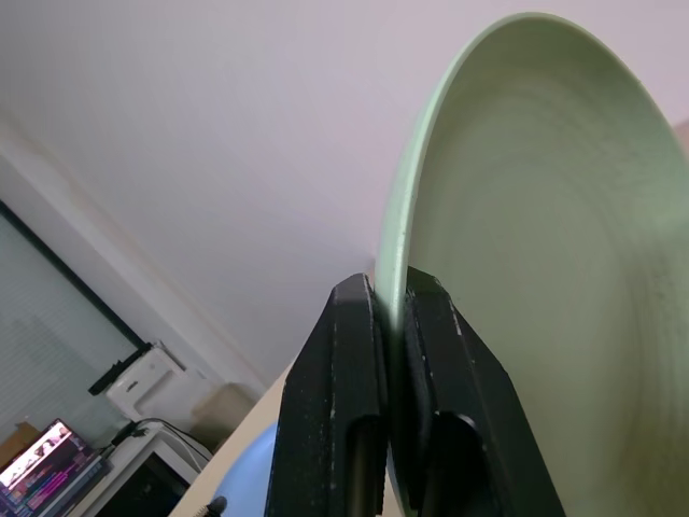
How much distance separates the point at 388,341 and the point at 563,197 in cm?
12.7

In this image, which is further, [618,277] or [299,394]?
[618,277]

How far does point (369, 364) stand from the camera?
2.51 inches

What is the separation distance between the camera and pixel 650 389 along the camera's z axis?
0.555 feet

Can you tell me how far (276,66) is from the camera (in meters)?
0.79

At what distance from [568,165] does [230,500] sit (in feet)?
1.70

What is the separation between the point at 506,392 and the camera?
2.49 inches

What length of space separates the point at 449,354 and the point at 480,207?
0.08 metres

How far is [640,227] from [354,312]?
173mm

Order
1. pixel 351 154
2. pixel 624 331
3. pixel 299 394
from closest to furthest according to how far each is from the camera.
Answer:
1. pixel 299 394
2. pixel 624 331
3. pixel 351 154

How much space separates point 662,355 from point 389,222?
16.2 cm

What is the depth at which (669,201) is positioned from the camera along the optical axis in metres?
0.18

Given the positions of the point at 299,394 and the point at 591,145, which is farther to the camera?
the point at 591,145

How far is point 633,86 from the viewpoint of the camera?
0.16 m

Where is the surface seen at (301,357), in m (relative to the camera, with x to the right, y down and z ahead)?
(-0.006, 0.016, 0.067)

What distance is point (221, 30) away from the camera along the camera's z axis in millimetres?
795

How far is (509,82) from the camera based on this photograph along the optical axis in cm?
13.4

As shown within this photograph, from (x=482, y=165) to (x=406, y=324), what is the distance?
3.25 inches

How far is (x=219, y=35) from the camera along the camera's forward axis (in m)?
0.80

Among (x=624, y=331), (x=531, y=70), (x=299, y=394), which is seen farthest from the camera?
(x=624, y=331)

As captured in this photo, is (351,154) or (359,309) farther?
(351,154)

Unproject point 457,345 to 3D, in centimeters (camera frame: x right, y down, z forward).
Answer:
(1.9, 1.4, 6.7)

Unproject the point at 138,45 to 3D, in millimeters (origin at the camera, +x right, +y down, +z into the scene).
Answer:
(-427, -450, 895)
